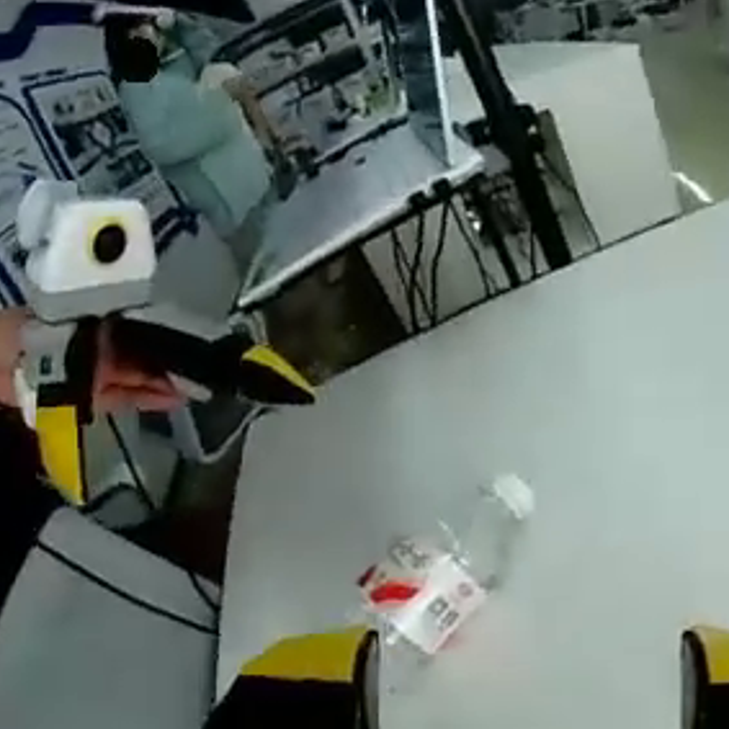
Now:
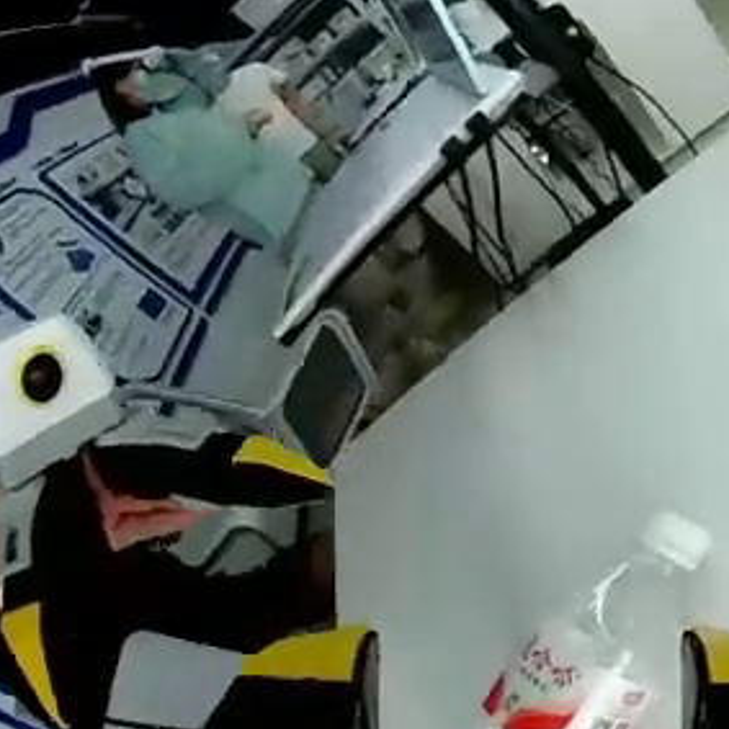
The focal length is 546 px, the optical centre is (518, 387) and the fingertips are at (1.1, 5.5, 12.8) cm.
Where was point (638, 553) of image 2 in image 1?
[483, 496]
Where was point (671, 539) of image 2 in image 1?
[508, 490]
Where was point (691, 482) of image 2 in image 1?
[539, 478]
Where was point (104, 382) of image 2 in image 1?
[150, 267]
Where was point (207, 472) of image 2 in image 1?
[211, 364]
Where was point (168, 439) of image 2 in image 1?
[187, 329]
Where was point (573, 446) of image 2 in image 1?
[450, 439]
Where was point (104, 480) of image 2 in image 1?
[113, 348]
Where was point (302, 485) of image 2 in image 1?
[295, 393]
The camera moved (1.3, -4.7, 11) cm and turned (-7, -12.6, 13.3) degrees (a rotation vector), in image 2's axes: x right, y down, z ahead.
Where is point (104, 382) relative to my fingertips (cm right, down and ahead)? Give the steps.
Same point in image 1: (150, 267)
Lens distortion: large, but it mostly cancels out here
Without the rotation = (150, 267) rotated by (7, 12.6, -13.3) degrees = (275, 282)
Disparity in x = 275 − 104 = 171 px
Pixels from centre = 275 − 518 = -243 px
Depth = (focal length × move right − pixels from centre × move ahead) ÷ disparity = (546 × 1.3 − (-243) × 11) ÷ 171 = (709.8 − (-2673)) ÷ 171 = 3382.8 ÷ 171 = 19.8 cm
Right of the camera ≈ -19.2 cm
Down from the camera ≈ -0.2 cm
From the fingertips = (right, down, depth) − fingertips = (-19.2, -0.2, 19.8) − (1.1, 5.5, 12.8) = (-20.3, -5.7, 7.0) cm
Would closing now pinch that exact spot? no
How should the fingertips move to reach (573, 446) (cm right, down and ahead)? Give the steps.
Same point in image 1: (450, 439)
Lens distortion: small
Without the rotation = (450, 439) rotated by (7, 12.6, -13.3) degrees = (576, 373)
Disparity in y = 373 − 446 = -73 px
Pixels from centre = 373 − 387 = -14 px
Depth = (focal length × move down − pixels from centre × move ahead) ÷ disparity = (546 × (-4.7) − (-14) × 11) ÷ (-73) = (-2566.2 − (-154)) ÷ (-73) = -2412.2 ÷ (-73) = 33.0 cm
Right of the camera = (x − centre x) × depth ÷ focal length = (573 − 518) × 33.0 ÷ 546 = 3.3 cm
Down from the camera = (y − centre y) × depth ÷ focal length = (446 − 387) × 33.0 ÷ 546 = 3.6 cm
From the fingertips = (right, down, depth) − fingertips = (3.3, 3.6, 33.0) − (1.1, 5.5, 12.8) = (2.2, -1.9, 20.2) cm
Would closing now pinch that exact spot? no
